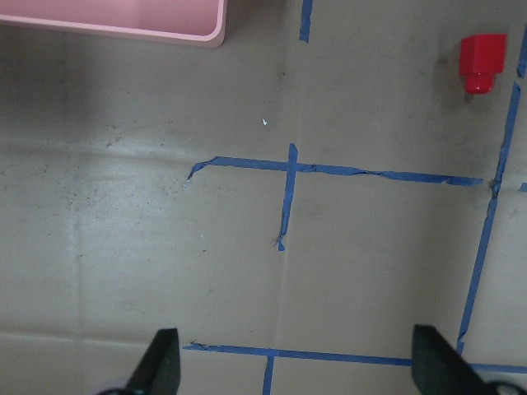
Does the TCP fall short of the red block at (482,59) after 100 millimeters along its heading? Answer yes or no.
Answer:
yes
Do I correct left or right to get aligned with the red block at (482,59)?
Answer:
right
